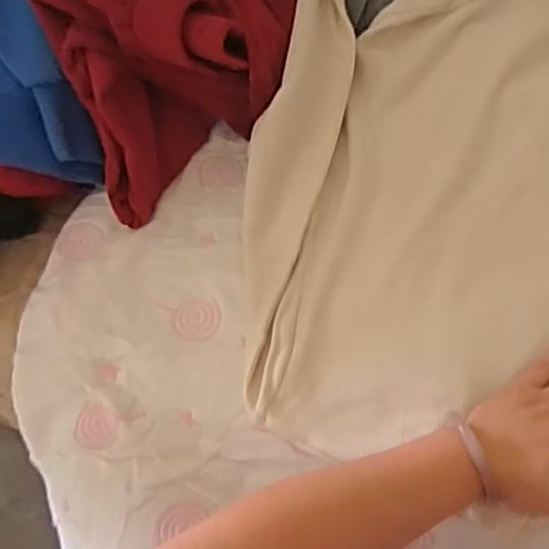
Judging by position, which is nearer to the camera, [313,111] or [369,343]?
[369,343]

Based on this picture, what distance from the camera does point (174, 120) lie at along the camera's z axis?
622mm

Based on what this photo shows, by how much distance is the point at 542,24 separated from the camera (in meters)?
0.594

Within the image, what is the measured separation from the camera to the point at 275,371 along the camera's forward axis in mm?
514

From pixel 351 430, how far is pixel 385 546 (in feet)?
0.406

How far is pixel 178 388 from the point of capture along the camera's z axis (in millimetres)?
548

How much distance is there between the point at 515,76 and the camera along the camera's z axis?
1.913ft

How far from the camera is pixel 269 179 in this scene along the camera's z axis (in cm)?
57.3

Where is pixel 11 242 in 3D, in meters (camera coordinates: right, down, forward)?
(-0.220, -0.023, 0.636)

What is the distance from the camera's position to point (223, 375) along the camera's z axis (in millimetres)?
543

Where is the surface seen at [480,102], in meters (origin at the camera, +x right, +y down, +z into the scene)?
(0.186, -0.153, 0.584)

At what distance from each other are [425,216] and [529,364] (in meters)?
0.158

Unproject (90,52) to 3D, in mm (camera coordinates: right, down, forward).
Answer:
(-130, -162, 551)

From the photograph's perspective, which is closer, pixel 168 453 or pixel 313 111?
pixel 168 453

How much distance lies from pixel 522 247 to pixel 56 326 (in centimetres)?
38.1

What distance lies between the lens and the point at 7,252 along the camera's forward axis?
0.632 metres

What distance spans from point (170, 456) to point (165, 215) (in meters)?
0.210

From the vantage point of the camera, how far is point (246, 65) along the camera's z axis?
561 mm

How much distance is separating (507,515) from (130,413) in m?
0.305

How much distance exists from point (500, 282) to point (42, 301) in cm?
37.3
